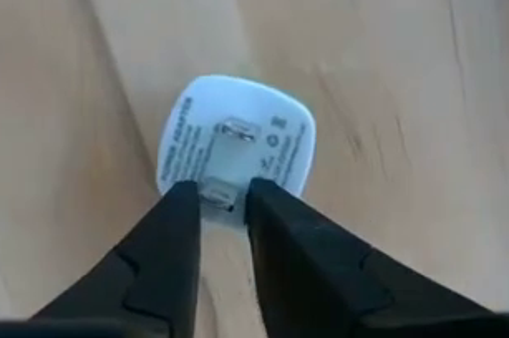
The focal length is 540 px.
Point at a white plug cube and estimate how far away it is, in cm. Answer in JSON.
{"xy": [237, 135], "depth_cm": 10.9}
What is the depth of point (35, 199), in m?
0.155
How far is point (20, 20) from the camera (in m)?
0.150
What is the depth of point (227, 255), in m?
0.148
